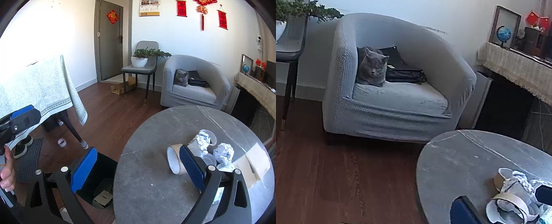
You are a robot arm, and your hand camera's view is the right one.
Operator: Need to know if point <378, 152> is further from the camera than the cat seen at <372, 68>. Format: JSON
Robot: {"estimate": true}
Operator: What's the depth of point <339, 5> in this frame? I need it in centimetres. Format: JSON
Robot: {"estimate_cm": 149.6}
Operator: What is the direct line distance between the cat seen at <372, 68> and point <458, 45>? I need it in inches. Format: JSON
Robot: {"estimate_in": 37.5}
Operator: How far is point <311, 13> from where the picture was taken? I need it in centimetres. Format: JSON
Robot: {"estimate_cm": 127.9}
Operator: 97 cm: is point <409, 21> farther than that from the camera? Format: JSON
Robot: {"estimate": true}
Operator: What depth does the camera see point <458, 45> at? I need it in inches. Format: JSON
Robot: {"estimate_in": 71.8}
